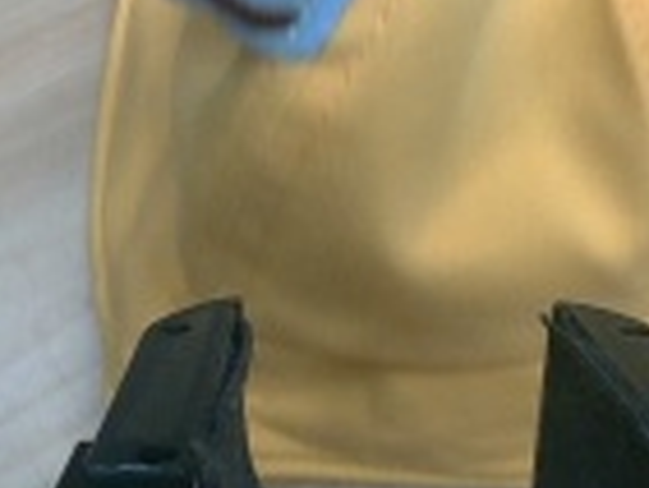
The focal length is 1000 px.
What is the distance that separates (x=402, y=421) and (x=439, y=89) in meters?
0.075

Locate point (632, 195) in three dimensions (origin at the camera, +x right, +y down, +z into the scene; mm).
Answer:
(49, -7, 163)

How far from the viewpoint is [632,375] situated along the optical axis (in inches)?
3.54

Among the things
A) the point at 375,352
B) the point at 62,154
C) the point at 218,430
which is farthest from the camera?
the point at 62,154

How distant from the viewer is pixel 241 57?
148 millimetres

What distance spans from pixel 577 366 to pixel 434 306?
0.222ft

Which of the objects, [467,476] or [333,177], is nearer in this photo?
[333,177]

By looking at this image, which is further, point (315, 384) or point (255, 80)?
point (315, 384)

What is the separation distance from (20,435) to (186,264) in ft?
0.234

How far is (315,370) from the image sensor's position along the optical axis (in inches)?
7.53

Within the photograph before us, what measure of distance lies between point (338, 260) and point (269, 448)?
0.061 m

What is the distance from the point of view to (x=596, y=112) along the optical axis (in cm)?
16.2

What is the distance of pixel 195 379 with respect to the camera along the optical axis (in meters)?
0.090

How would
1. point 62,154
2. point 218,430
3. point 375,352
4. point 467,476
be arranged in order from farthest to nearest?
1. point 62,154
2. point 467,476
3. point 375,352
4. point 218,430

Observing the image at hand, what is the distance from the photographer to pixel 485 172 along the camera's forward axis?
160mm

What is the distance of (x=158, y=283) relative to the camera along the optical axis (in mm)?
196

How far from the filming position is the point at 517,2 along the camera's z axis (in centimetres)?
15.8

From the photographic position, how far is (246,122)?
0.494 ft

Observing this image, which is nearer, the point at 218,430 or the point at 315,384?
the point at 218,430

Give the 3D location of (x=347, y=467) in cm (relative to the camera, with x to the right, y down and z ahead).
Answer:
(0.5, 4.8, 20.9)

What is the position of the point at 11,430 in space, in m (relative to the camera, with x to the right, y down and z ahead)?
(-0.071, 0.042, 0.220)

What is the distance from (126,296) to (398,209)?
7.6 centimetres
